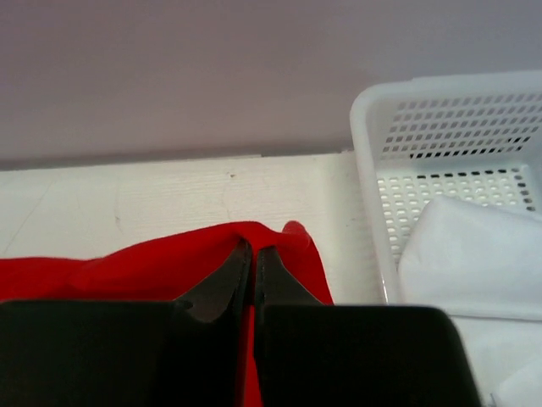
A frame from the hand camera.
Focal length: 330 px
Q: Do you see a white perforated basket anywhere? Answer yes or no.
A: yes
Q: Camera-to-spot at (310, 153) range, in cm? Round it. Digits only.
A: 40
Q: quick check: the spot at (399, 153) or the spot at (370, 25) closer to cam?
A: spot at (370, 25)
